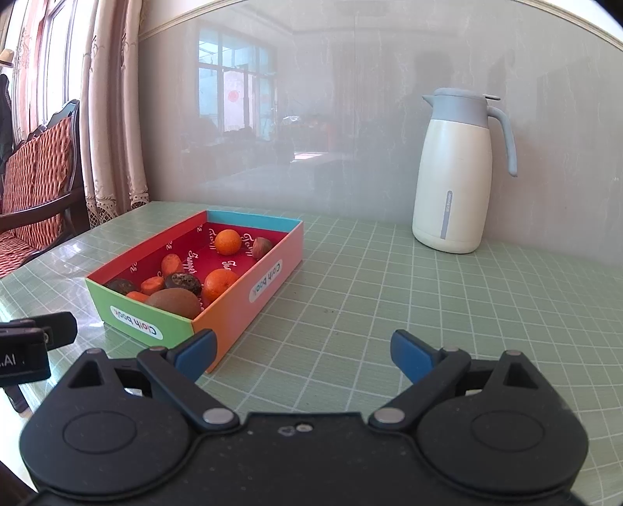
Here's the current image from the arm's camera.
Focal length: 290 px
the white thermos jug located at (456, 175)–the box located at (241, 288) distance: 346 millimetres
Euclidean the point at (278, 210)–the kiwi located at (173, 303): 401 millimetres
depth to the point at (99, 122): 576 millimetres
the kiwi located at (173, 303) depth from viewpoint: 241 millimetres
the point at (190, 164) camera range: 695 millimetres
the point at (190, 164) to the point at (402, 385) dist: 716 millimetres
depth order the box located at (241, 288) vs the white thermos jug located at (456, 175) - farther: the white thermos jug
the point at (327, 342) observed depth: 265 millimetres
